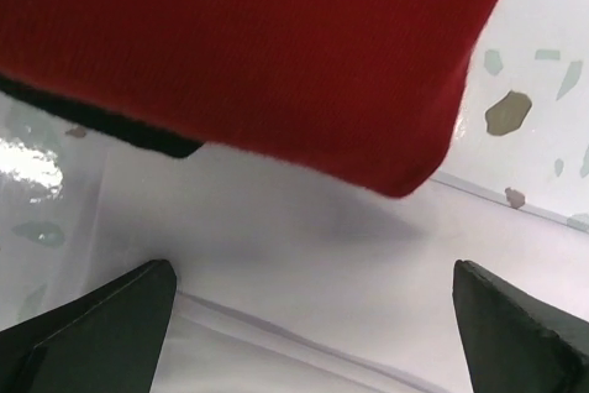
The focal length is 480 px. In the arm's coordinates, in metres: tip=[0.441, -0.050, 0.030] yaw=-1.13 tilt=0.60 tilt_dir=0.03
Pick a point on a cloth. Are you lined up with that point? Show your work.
Cloth: at (298, 26)
Spot straight below the gripper: (300, 249)
Error right in the picture ~ -0.017 m
Error up in the picture ~ 0.070 m
Picture right, in the arm's axes = (cos(yaw), sin(yaw)) = (cos(-1.13), sin(-1.13)) = (0.427, -0.904)
Picture up, in the arm's axes = (-sin(yaw), cos(yaw)) = (0.904, 0.427)
Move = error right * picture right + error up * picture up = -0.017 * (0.427, -0.904) + 0.070 * (0.904, 0.427) = (0.056, 0.045) m
New position = tip + move = (0.441, -0.050) + (0.056, 0.045) = (0.497, -0.005) m
Length of the move = sqrt(0.056**2 + 0.045**2) = 0.072 m
Lined up (within 0.02 m)? 0.072 >= 0.02, so no
